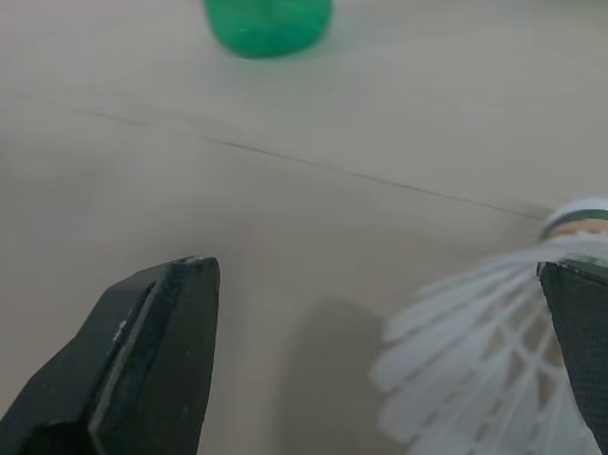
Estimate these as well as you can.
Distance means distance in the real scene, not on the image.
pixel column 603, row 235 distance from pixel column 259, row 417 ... 10 cm
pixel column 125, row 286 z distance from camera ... 8 cm
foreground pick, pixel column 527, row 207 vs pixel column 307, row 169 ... pixel column 527, row 207
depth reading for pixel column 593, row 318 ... 8 cm
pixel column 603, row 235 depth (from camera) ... 12 cm
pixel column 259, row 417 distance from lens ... 11 cm
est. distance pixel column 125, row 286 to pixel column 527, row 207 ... 12 cm
